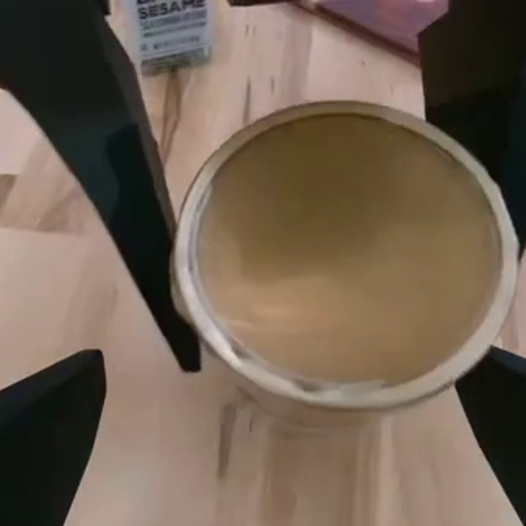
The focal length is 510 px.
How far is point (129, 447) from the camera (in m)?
0.181
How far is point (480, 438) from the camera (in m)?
0.096
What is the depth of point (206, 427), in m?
0.184
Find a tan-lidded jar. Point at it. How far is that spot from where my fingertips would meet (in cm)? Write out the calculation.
Where the fingertips would meet: pixel (279, 373), depth ~ 11.0 cm
Tan-lidded jar: pixel (347, 248), depth ~ 9.6 cm
Forward = object depth - fingertip depth = 9.6 - 11.0 = -1.4 cm
Right of the fingertips ~ 1.2 cm
Down from the fingertips ~ -2.6 cm
Straight-line distance = sqrt(forward**2 + right**2 + down**2) = sqrt((-1.4)**2 + 1.2**2 + (-2.6)**2) = 3.2 cm
